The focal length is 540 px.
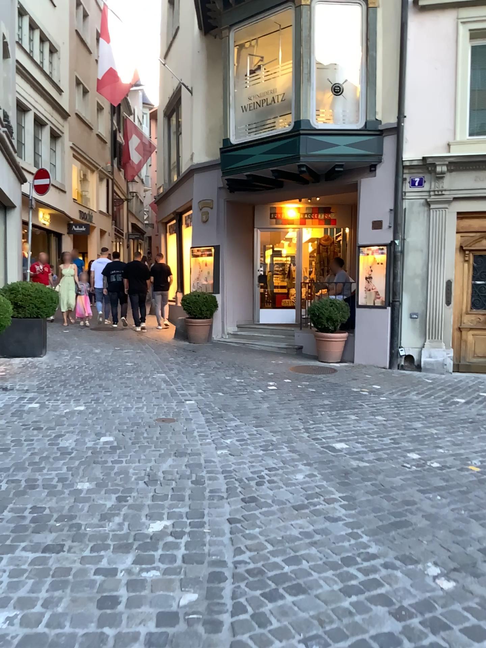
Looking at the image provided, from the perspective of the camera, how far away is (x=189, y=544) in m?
2.61

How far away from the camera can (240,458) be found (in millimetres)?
3902

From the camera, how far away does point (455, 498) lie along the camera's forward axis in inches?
128

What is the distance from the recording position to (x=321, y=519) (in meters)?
2.91

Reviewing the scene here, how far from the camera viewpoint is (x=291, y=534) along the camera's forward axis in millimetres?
2723

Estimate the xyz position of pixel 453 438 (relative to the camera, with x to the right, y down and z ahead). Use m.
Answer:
(1.79, 1.03, 4.57)

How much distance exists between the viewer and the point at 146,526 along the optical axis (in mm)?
2793

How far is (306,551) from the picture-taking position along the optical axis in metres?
2.54

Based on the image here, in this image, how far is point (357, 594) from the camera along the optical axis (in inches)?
86.9

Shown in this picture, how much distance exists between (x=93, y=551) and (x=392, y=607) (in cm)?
134

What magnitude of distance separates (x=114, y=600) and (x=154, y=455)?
1772 millimetres

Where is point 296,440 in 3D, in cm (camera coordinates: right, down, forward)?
(44, 100, 438)

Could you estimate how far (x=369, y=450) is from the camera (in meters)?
4.16

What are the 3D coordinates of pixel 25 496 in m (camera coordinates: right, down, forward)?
(-1.25, 1.04, 3.12)

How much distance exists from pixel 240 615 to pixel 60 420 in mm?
3022
